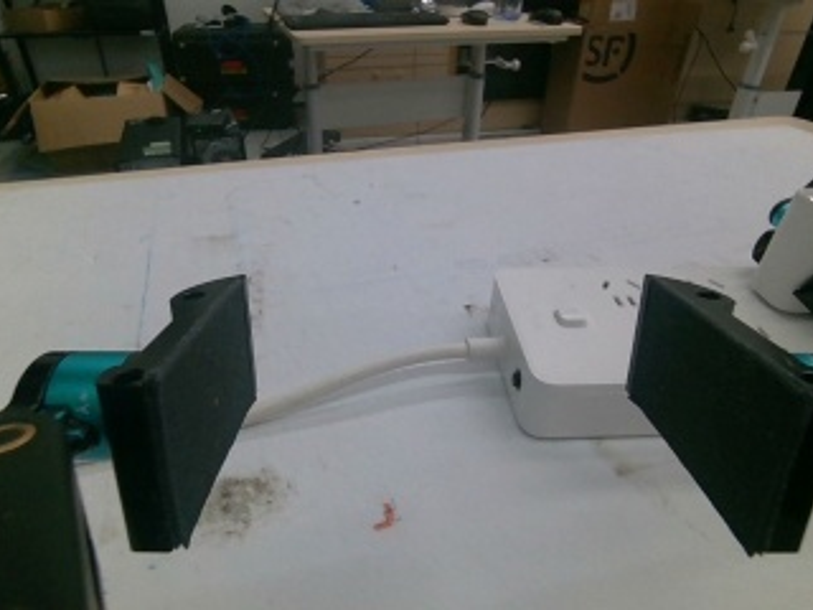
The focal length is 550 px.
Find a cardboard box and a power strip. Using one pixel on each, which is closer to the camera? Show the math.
Cardboard box: pixel (616, 69), depth ≈ 246.2 cm
Power strip: pixel (562, 311), depth ≈ 24.3 cm
Compare the depths: 24.3 < 246.2
Answer: power strip
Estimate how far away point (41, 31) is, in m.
2.531
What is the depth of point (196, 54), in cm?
252.8
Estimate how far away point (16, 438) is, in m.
0.061
